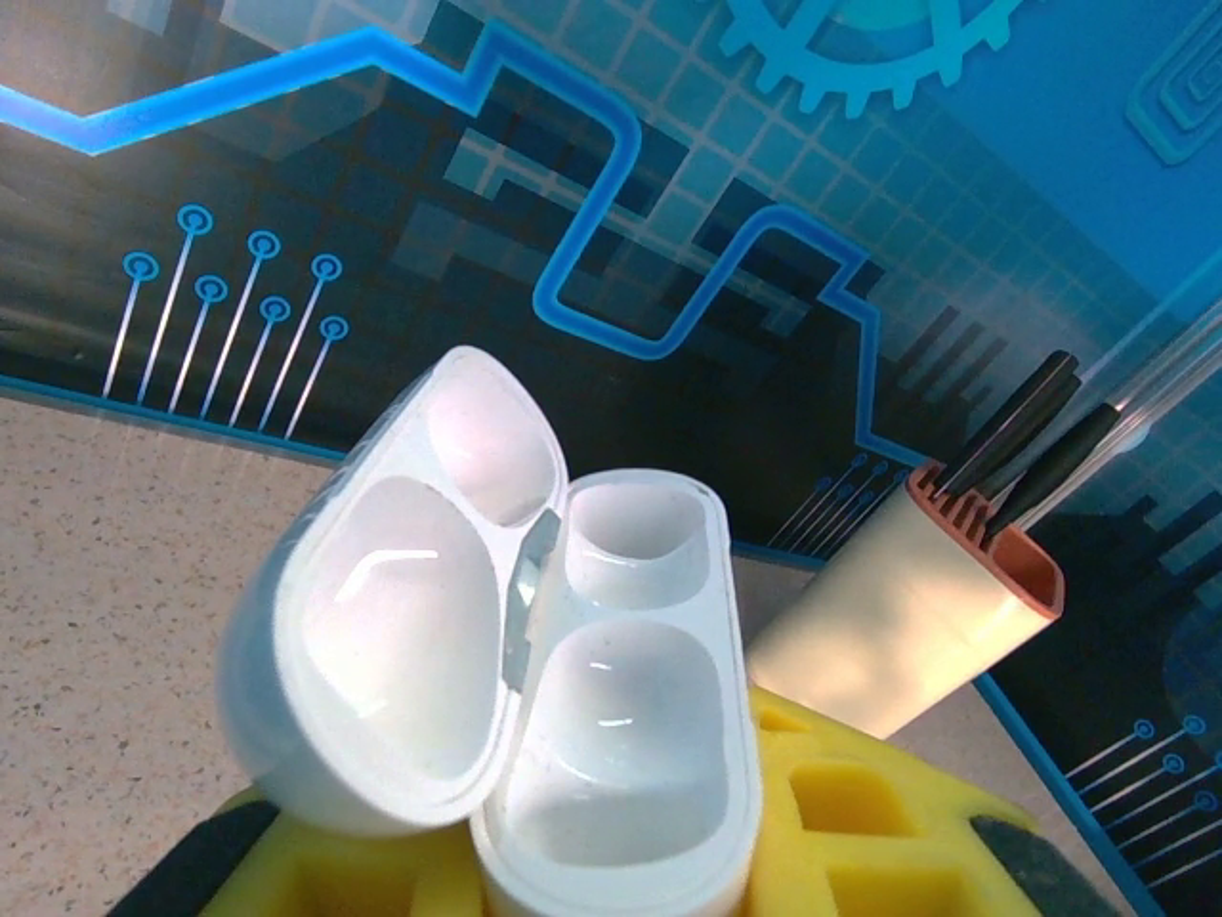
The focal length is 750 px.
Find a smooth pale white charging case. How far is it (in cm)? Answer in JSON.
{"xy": [485, 640], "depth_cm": 6.4}
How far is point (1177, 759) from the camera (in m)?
0.716
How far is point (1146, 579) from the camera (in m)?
0.769
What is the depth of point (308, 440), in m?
0.535
